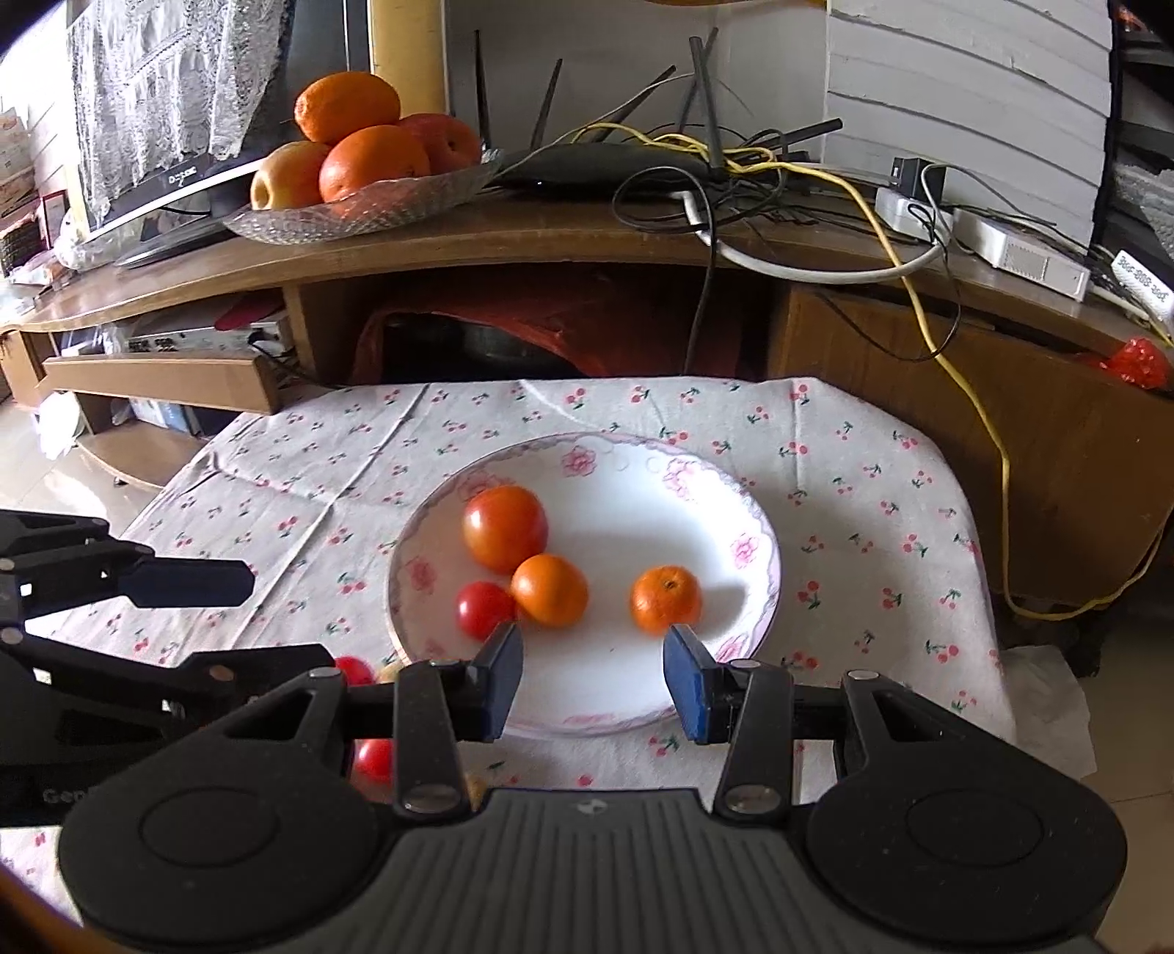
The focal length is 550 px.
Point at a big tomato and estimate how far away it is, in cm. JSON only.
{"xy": [505, 529], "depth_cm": 25.2}
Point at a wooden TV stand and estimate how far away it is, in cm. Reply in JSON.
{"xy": [588, 235], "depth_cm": 31.8}
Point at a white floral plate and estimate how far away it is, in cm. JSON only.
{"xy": [602, 698], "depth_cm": 21.7}
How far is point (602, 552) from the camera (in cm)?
28.1
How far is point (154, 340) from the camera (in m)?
0.48
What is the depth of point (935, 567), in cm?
25.6
